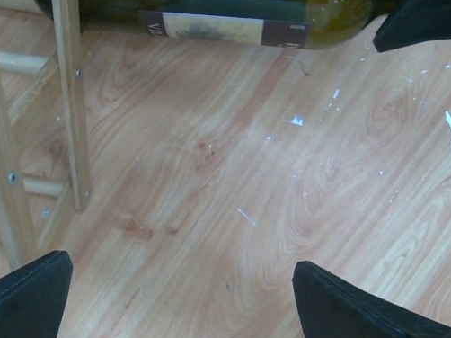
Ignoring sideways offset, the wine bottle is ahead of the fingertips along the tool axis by 5.5 in.
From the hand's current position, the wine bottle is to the right.
